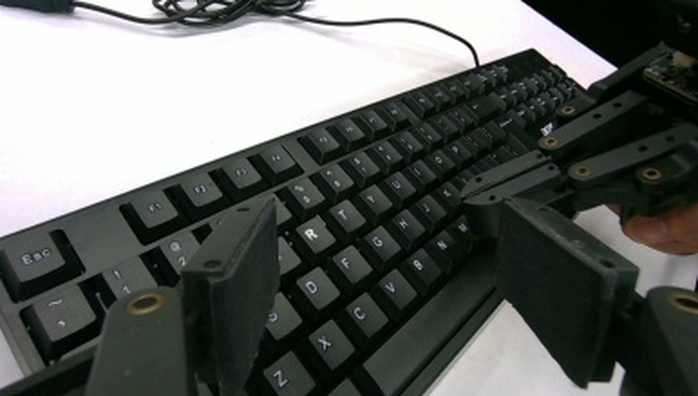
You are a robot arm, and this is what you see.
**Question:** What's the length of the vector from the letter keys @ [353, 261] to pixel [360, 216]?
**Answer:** 2.4 cm.

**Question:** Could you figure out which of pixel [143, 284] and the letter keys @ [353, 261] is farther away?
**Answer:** The letter keys @ [353, 261].

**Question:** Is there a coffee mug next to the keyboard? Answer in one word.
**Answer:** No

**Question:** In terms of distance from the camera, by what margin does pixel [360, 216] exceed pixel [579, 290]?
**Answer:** 11.9 cm.

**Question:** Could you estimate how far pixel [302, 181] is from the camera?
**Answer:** 17.9 cm.

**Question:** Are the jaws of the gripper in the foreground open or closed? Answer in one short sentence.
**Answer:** The jaws of the gripper in the foreground are open.

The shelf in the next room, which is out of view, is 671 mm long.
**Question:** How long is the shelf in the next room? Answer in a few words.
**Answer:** 671 mm

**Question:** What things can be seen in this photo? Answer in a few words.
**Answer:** A black keyboard, a cable, robot grippers, a white table and part of a hand.

